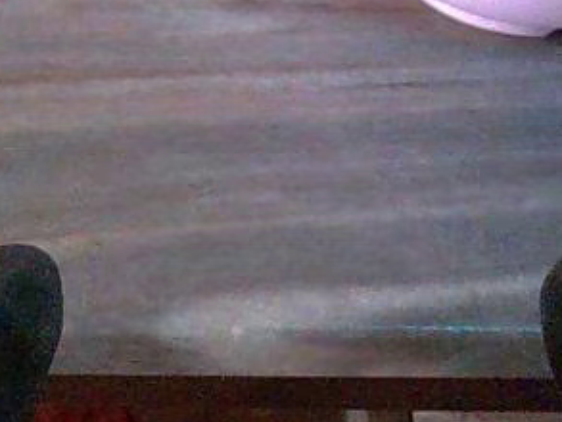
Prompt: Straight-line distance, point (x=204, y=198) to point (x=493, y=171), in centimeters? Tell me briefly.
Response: About 6.8 cm apart.

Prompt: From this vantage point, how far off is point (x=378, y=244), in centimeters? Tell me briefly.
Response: 16.5 cm from the camera.

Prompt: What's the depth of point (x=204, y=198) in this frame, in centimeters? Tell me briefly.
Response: 17.3 cm from the camera.

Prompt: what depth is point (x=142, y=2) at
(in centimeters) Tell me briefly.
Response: About 22.7 cm.

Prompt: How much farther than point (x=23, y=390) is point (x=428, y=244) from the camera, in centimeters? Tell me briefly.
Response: Roughly 8.3 cm.

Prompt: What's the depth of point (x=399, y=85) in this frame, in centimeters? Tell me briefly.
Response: That's 20.5 cm.

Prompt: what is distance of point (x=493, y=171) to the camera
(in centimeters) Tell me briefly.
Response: Around 18.3 cm.

